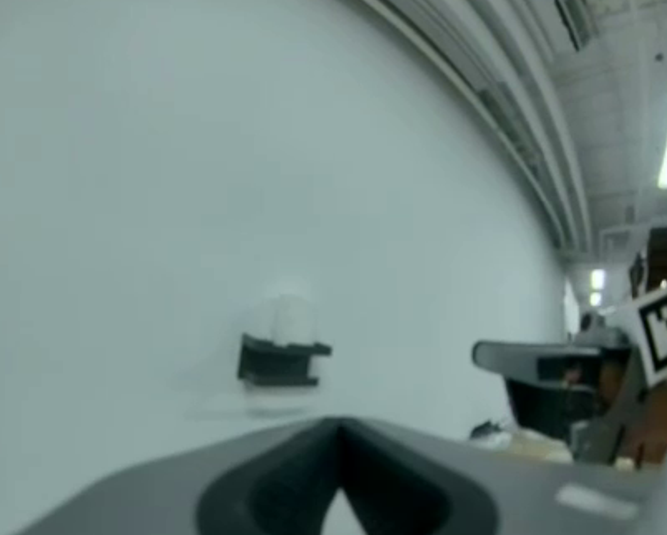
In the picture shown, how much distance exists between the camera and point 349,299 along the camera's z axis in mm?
651

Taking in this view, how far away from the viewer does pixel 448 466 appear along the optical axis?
0.178ft

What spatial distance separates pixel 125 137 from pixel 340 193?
0.52 metres

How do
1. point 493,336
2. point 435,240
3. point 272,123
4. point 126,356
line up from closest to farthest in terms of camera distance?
point 126,356
point 272,123
point 435,240
point 493,336

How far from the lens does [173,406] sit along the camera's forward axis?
38.5 cm

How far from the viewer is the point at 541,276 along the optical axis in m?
2.02

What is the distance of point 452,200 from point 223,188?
92.7 centimetres

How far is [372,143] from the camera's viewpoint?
2.530 feet

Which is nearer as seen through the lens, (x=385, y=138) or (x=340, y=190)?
(x=340, y=190)

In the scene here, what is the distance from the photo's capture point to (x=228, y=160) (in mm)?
505

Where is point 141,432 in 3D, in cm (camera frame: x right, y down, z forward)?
(-36.3, 30.0, 34.1)

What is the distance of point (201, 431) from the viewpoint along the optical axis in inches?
15.96

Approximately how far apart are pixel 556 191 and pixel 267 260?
2612mm

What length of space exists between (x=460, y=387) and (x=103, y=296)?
1.25m

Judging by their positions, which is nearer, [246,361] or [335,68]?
[246,361]

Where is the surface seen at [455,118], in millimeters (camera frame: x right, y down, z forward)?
(645, -810, 1182)

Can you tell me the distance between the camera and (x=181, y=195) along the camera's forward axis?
1.460 feet

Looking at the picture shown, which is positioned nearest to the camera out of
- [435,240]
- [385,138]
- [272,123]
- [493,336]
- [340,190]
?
[272,123]

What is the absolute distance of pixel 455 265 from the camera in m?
0.99

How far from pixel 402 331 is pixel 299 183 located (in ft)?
1.75

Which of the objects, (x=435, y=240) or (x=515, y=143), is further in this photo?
(x=515, y=143)

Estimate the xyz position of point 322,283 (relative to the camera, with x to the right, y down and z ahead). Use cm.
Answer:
(-2.6, 3.8, 61.0)

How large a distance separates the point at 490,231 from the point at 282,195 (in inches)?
47.29
